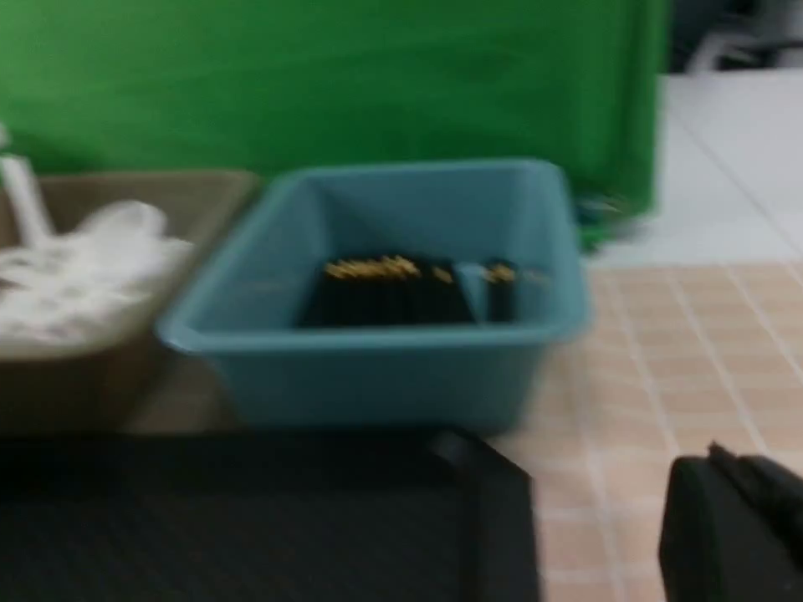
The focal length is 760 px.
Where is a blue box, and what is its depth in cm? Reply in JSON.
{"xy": [379, 377], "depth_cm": 41.8}
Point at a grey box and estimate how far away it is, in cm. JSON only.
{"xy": [20, 385], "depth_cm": 42.4}
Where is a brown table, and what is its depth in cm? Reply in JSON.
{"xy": [730, 360], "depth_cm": 53.1}
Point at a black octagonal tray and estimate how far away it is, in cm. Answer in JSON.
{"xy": [186, 519], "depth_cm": 40.8}
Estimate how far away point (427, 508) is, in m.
0.410
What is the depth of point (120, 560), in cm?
38.2
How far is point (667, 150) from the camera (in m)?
0.963
